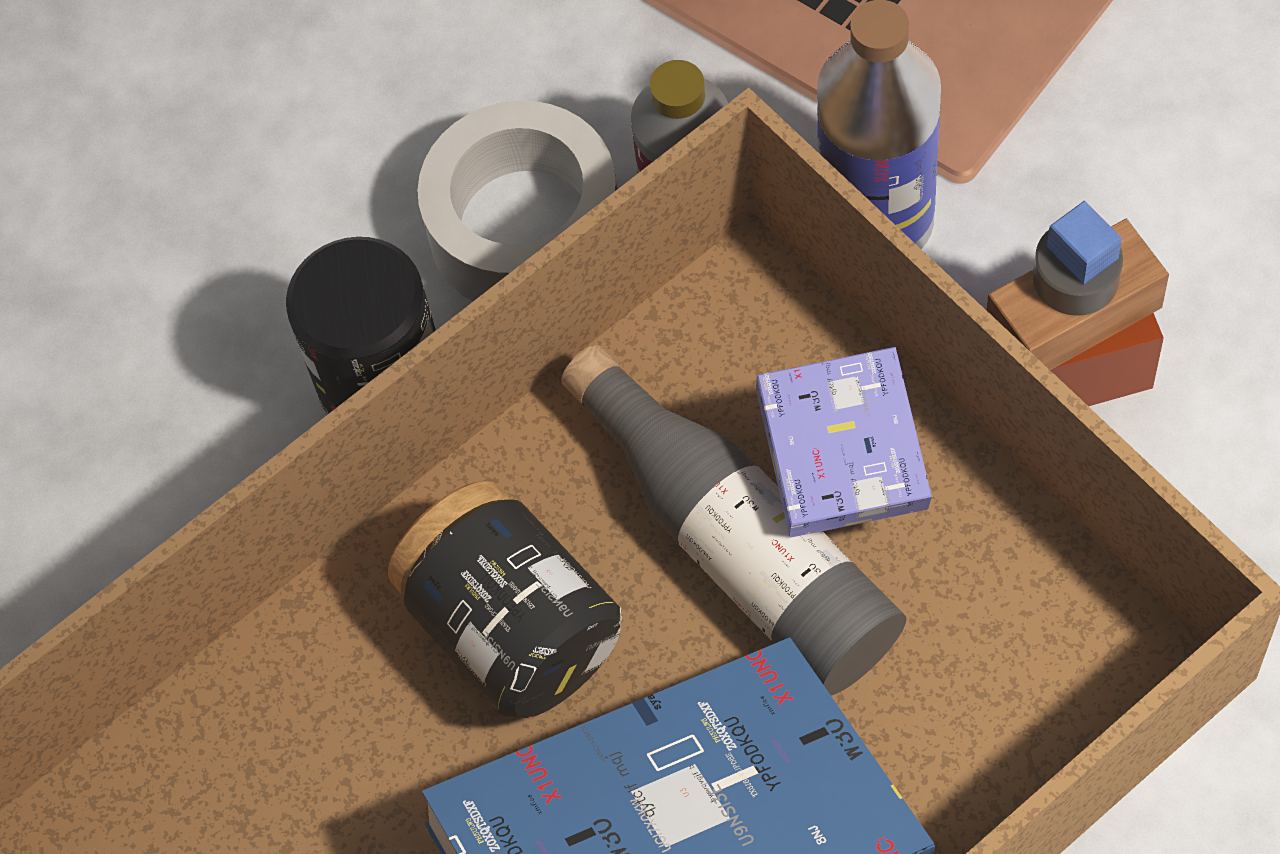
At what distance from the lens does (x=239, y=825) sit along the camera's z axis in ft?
4.974

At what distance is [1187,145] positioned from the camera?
65.29 inches

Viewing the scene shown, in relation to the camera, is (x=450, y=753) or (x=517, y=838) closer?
(x=517, y=838)

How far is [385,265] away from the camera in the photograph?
1534 millimetres

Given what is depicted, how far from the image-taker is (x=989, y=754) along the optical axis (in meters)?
1.505

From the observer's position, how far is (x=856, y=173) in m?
1.547

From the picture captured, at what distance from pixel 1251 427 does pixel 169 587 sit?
595 mm

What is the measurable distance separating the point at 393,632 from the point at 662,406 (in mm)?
198

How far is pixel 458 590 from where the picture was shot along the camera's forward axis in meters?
1.481

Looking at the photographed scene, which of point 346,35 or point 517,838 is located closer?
point 517,838

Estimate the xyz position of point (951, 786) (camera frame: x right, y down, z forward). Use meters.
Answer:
(0.163, 0.188, 1.499)

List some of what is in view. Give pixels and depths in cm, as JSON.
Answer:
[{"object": "bottle", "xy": [883, 117], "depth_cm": 150.3}]

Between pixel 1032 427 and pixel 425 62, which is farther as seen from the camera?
pixel 425 62

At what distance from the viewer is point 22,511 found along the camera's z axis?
1.608 meters

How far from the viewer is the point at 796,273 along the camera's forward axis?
1636 millimetres

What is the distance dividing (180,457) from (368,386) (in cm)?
17.5

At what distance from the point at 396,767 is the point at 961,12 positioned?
0.560m

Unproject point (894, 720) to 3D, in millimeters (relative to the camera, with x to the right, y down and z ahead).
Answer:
(135, 156, 1517)
